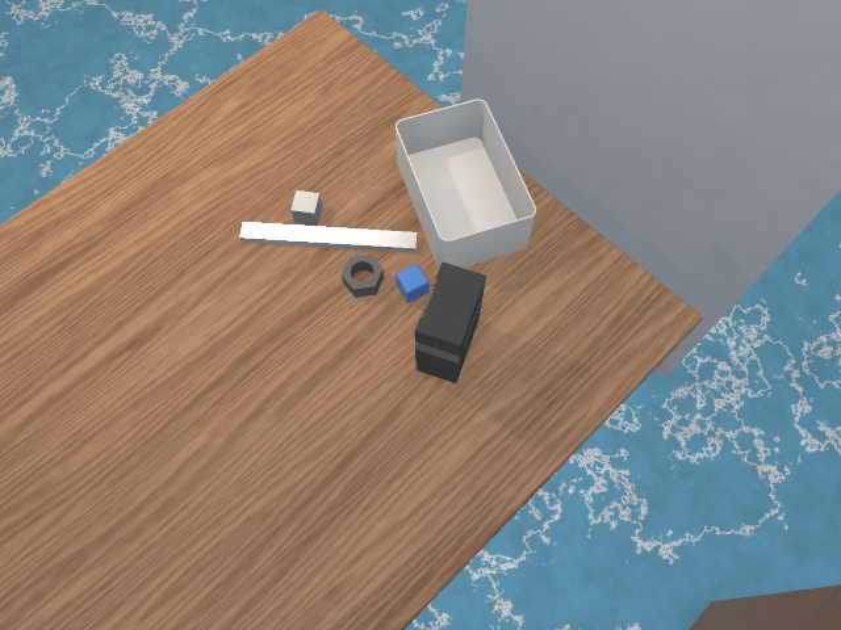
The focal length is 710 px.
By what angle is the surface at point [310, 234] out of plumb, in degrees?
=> 89°
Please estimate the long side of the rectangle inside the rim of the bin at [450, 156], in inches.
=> 6 inches
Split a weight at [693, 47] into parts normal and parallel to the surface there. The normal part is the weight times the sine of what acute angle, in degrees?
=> 0°
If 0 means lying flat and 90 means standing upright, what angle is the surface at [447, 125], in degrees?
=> 90°
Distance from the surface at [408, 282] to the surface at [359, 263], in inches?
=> 2 inches
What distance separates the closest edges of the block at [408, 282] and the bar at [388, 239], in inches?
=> 1 inch
